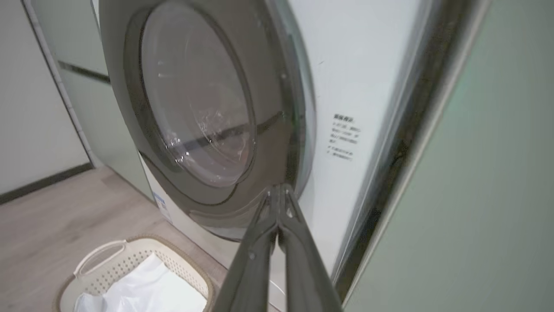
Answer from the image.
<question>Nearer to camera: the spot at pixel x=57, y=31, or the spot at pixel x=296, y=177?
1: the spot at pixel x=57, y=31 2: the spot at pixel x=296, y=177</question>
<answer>2: the spot at pixel x=296, y=177</answer>
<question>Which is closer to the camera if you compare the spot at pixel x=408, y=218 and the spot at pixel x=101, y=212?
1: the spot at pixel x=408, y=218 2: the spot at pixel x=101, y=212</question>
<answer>1: the spot at pixel x=408, y=218</answer>
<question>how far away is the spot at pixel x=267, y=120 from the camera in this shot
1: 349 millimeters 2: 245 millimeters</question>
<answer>2: 245 millimeters</answer>
